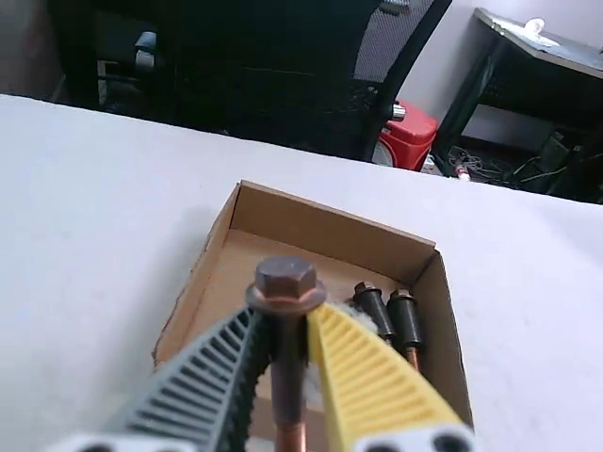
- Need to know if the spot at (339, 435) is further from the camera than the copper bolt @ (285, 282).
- no
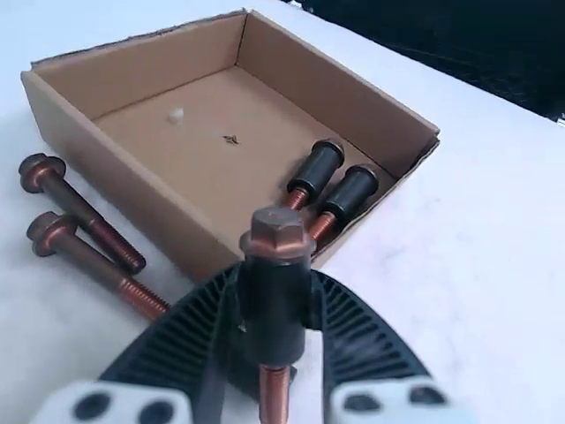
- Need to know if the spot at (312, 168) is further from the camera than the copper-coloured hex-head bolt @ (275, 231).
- yes
